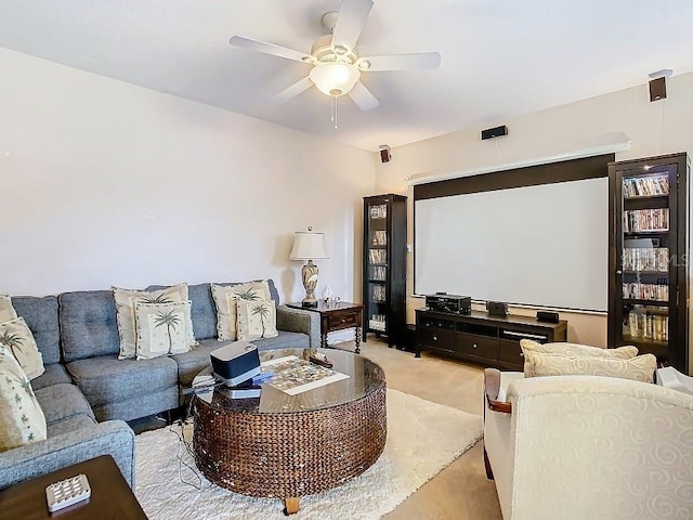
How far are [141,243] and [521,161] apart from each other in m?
3.62

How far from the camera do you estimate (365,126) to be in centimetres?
434

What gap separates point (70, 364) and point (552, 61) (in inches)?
155

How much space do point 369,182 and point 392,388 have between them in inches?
117

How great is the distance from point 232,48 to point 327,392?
2349 millimetres

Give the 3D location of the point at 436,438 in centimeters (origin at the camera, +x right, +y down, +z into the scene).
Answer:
(56, 110, 243)

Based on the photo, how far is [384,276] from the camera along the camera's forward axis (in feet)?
16.2

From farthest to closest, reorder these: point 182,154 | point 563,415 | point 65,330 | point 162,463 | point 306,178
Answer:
point 306,178 → point 182,154 → point 65,330 → point 162,463 → point 563,415

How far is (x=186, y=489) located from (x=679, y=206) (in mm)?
3729

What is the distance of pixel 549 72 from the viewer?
3068mm

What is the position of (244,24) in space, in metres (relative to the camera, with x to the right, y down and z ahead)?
(-0.63, -1.44, 2.41)

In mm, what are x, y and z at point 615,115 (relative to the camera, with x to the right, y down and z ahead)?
(2352, -1263, 3447)

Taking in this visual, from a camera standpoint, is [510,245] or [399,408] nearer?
[399,408]

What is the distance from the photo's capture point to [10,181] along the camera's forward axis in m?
2.77

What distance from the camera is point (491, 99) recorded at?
3.58 meters

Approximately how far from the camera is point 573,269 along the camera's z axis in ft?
12.0

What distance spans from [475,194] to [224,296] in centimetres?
286

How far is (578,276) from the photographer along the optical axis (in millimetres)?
3641

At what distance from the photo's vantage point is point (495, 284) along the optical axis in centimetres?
422

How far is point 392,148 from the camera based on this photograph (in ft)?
17.1

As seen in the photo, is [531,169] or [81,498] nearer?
[81,498]

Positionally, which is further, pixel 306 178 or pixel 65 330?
pixel 306 178

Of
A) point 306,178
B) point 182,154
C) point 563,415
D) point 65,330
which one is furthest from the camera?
point 306,178
